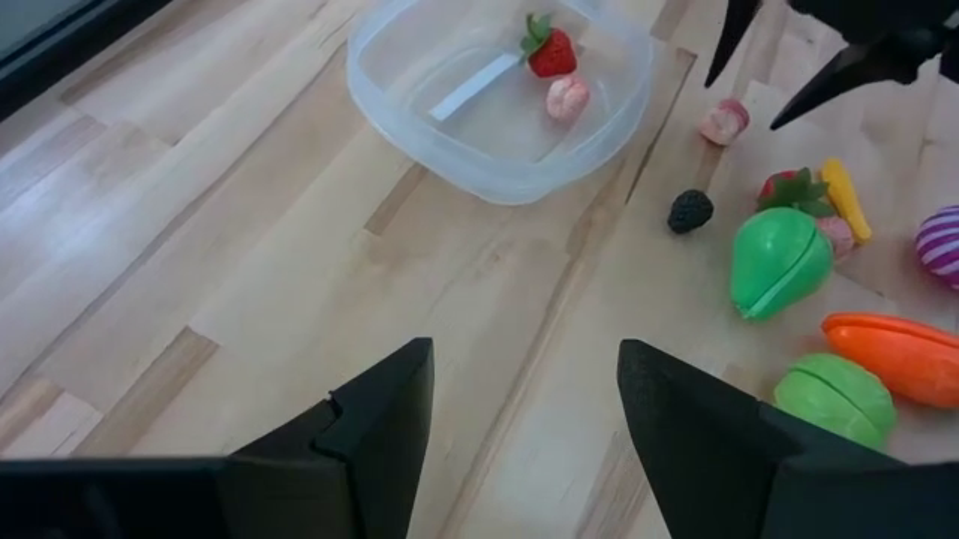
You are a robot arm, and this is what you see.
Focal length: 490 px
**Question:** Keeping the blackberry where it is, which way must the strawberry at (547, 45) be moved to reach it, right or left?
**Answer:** right

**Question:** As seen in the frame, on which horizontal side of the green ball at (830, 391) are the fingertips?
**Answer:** left

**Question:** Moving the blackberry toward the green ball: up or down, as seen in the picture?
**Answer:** down

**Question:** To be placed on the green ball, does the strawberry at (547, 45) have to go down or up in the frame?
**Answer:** down

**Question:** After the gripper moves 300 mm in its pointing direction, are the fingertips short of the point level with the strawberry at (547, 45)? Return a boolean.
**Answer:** false

